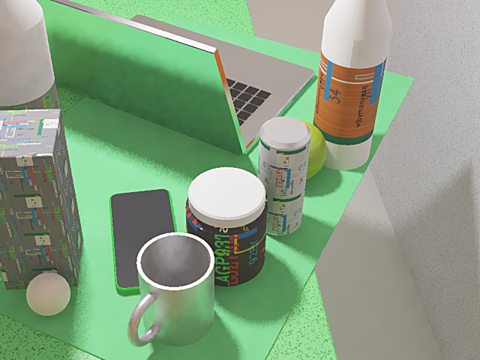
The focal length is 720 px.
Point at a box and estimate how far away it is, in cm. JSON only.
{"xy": [37, 199], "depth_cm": 67.4}
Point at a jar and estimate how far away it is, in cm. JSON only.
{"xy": [229, 222], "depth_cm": 69.9}
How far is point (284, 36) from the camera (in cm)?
232.3
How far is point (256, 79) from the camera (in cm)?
103.5
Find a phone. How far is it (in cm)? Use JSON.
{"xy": [136, 229], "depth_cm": 81.2}
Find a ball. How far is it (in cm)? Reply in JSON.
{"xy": [48, 294], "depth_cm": 70.3}
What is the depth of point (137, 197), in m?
0.852
